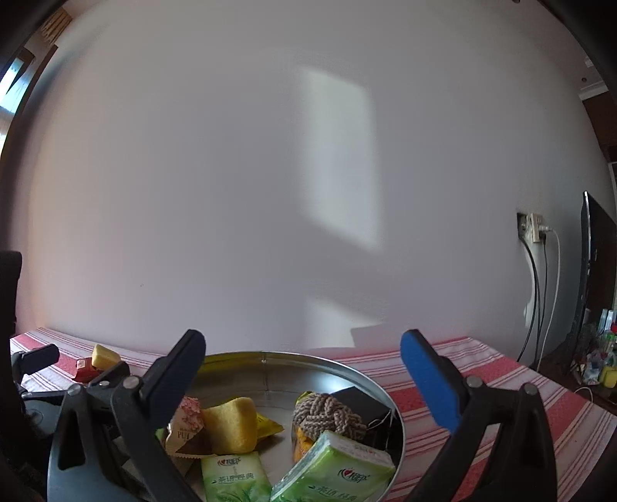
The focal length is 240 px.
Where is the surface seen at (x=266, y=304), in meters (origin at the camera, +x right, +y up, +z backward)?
(-0.059, -0.068, -0.391)

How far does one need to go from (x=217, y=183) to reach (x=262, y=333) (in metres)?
0.27

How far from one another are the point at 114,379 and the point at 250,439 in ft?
0.37

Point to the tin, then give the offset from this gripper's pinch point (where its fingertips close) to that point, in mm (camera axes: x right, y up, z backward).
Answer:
[293, 357], offset (-11, -82, -152)

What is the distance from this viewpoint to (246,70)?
0.35 m

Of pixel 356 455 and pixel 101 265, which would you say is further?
pixel 101 265

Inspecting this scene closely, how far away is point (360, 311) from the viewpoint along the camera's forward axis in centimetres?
40.1

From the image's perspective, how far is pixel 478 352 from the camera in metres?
0.33

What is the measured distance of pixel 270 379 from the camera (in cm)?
28.9

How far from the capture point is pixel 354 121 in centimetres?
37.0

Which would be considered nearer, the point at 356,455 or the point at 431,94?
the point at 356,455

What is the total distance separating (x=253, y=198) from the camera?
375mm

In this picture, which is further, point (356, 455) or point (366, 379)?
point (366, 379)

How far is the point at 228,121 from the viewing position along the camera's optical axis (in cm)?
35.8

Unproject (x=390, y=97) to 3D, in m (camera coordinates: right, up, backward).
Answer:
(0.180, 0.333, -0.366)

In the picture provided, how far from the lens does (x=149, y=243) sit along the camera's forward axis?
37.1 cm

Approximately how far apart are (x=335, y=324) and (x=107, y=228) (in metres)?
0.49

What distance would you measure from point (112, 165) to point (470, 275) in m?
0.80
